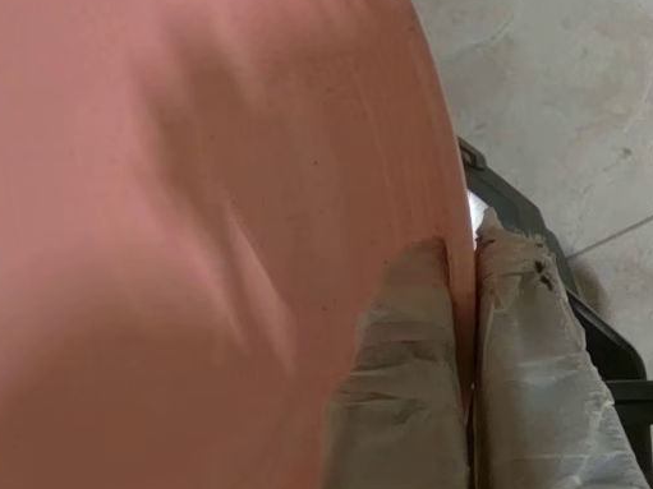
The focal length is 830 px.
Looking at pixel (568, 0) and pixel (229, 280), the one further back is pixel (568, 0).
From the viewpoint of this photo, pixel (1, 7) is eighteen centimetres away.
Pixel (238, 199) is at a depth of seventeen centimetres.
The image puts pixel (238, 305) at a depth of seventeen centimetres.
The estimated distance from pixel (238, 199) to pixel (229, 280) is two centimetres.
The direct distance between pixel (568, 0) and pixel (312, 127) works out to fifty-five centimetres.
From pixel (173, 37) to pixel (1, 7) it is four centimetres.
